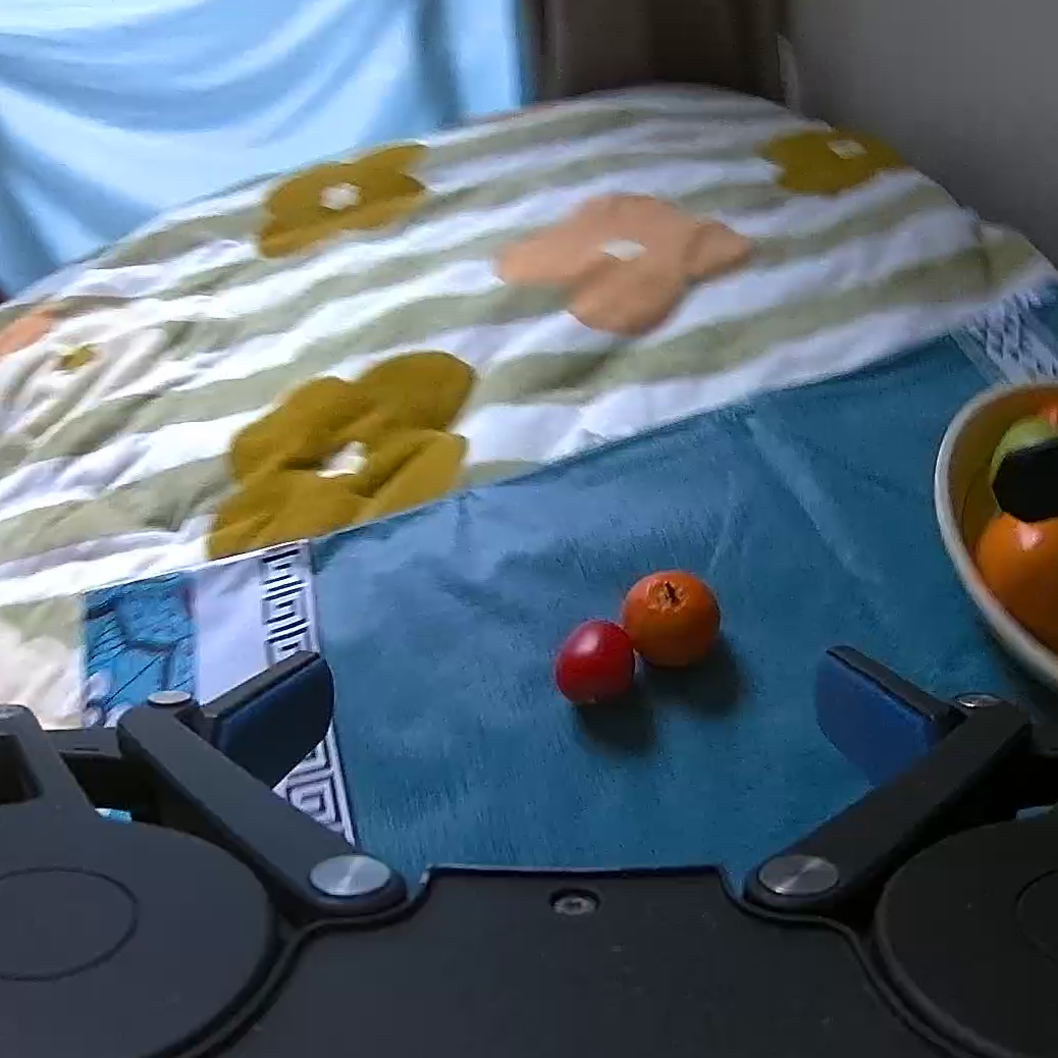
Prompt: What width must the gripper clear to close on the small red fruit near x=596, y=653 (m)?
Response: 0.031 m or so.

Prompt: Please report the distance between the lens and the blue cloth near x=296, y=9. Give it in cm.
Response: That's 117.4 cm.

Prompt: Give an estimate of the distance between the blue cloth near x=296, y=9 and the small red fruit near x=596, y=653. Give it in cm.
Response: 142.3 cm

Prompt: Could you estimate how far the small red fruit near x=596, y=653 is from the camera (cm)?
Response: It's roughly 28.5 cm from the lens.

